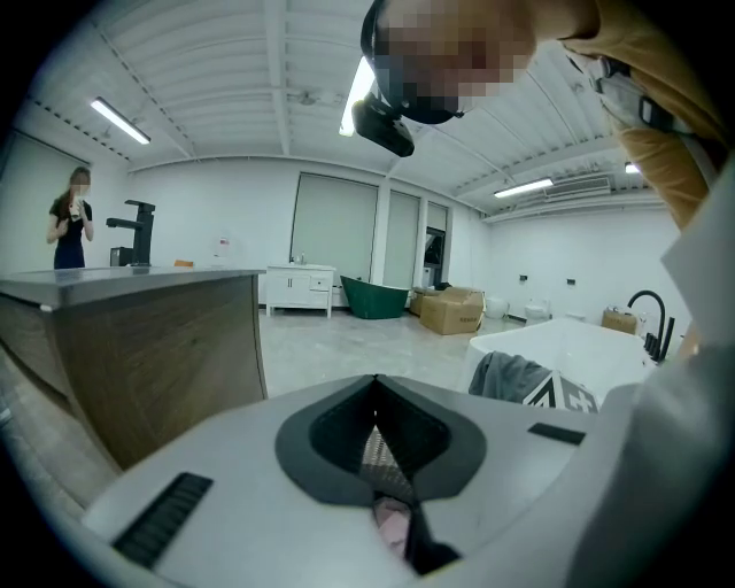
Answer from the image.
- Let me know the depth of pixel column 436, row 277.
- ~419 cm
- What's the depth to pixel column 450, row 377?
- ~126 cm
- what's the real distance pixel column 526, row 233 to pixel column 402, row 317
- ~364 cm
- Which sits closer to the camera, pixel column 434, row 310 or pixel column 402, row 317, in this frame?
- Pixel column 434, row 310
